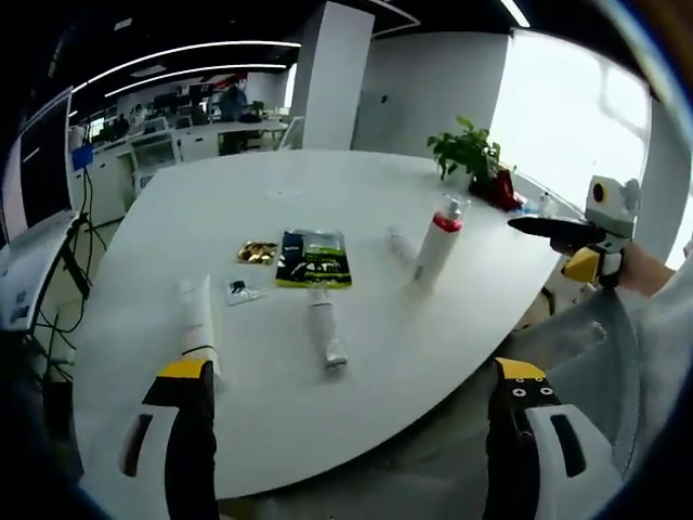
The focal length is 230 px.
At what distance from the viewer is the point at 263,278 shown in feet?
1.100

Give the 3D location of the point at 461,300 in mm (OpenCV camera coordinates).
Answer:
(194, 71, 365)

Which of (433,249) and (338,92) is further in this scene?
(338,92)

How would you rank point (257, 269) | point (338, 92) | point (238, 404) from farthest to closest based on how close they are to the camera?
point (338, 92) > point (257, 269) > point (238, 404)

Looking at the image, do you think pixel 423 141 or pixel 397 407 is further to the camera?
pixel 423 141

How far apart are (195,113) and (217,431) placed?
4747 mm

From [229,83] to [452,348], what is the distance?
18.479 ft

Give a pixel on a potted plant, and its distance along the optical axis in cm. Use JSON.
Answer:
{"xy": [468, 157], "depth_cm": 83.8}

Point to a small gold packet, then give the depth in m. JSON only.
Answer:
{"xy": [257, 252], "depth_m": 0.380}

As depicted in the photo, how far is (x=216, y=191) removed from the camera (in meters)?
0.566

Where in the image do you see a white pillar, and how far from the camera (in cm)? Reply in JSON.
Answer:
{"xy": [328, 76], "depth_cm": 213.5}

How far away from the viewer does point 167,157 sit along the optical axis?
1.216 meters

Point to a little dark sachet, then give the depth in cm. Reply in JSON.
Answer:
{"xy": [238, 288], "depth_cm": 30.9}

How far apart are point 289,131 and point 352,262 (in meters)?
1.691

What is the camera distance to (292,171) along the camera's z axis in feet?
2.496

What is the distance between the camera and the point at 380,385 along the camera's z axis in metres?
0.232

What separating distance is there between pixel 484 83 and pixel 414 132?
4.031ft

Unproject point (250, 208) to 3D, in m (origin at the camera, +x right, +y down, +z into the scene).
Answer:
(-0.241, -0.124, 0.505)

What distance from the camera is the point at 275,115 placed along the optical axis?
13.853ft

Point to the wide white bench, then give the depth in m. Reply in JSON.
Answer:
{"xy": [325, 206], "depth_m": 0.566}

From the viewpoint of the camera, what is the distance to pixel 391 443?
19.3 cm

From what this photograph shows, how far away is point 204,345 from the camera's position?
20.0cm
